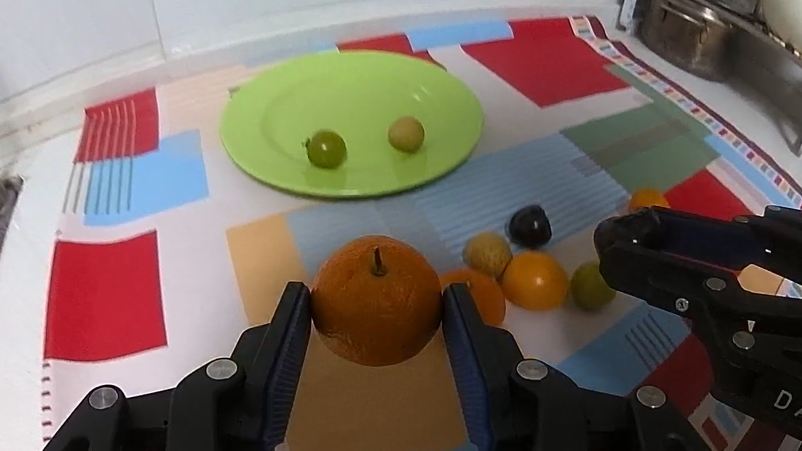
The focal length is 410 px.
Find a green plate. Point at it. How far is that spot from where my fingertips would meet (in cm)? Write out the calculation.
Where the fingertips would meet: pixel (375, 295), depth ≈ 13.1 cm
Green plate: pixel (353, 96), depth ≈ 37.7 cm
Forward = object depth - fingertip depth = 37.7 - 13.1 = 24.6 cm
Right of the fingertips ≈ -2.1 cm
Down from the fingertips ≈ -12.2 cm
Distance = √(forward² + right² + down²) = √(24.6² + (-2.1)² + (-12.2)²) = 27.5 cm
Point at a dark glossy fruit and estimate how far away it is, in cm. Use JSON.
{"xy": [531, 228], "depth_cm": 23.7}
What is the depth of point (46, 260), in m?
0.228
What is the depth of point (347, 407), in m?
0.176
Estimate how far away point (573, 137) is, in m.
0.343
